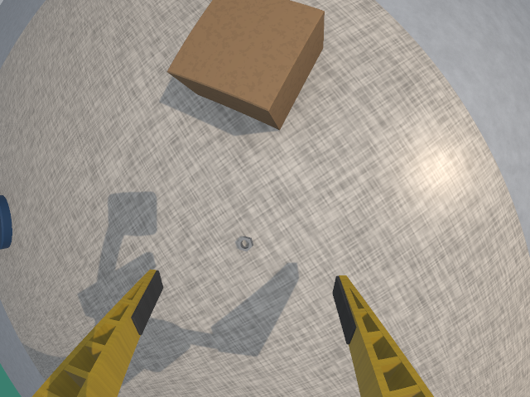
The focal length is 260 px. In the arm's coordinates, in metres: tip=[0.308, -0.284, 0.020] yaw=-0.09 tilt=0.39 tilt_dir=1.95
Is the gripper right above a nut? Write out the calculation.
Nut: pixel (242, 246)
Where the gripper would land: (264, 258)
Gap right in the picture ~ -0.016 m
Gap up in the picture ~ 0.009 m
Picture right, in the arm's axes = (cos(yaw), sin(yaw)) = (cos(-0.09), sin(-0.09)) = (0.996, -0.090)
Picture up, in the arm's axes = (-sin(yaw), cos(yaw)) = (0.090, 0.996)
Move = gap right * picture right + gap up * picture up = -0.016 * (0.996, -0.090) + 0.009 * (0.090, 0.996) = (-0.015, 0.010) m
New position = tip + move = (0.308, -0.284) + (-0.015, 0.010) = (0.293, -0.274) m
Distance to move = sqrt((-0.015)**2 + 0.010**2) = 0.018 m
Lined up (within 0.02 m)? 0.018 < 0.02, so yes
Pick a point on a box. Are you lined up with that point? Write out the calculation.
Box: pixel (252, 55)
Where the gripper would land: (264, 258)
Gap right in the picture ~ 0.001 m
Gap up in the picture ~ 0.128 m
Picture right, in the arm's axes = (cos(yaw), sin(yaw)) = (cos(-0.09), sin(-0.09)) = (0.996, -0.090)
Picture up, in the arm's axes = (-sin(yaw), cos(yaw)) = (0.090, 0.996)
Move = gap right * picture right + gap up * picture up = 0.001 * (0.996, -0.090) + 0.128 * (0.090, 0.996) = (0.013, 0.127) m
New position = tip + move = (0.308, -0.284) + (0.013, 0.127) = (0.321, -0.157) m
Distance to move = sqrt(0.013**2 + 0.127**2) = 0.128 m
Lined up (within 0.02 m)? 0.128 >= 0.02, so no
